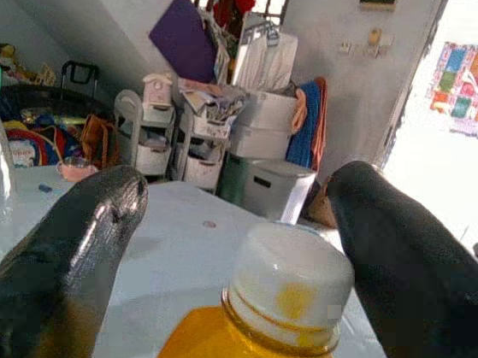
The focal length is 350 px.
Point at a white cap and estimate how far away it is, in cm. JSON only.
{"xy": [292, 281], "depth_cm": 7.1}
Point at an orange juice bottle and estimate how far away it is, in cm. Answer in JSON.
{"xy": [274, 324], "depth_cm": 7.4}
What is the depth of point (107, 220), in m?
0.072
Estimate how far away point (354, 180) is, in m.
0.091
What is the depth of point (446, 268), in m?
0.061
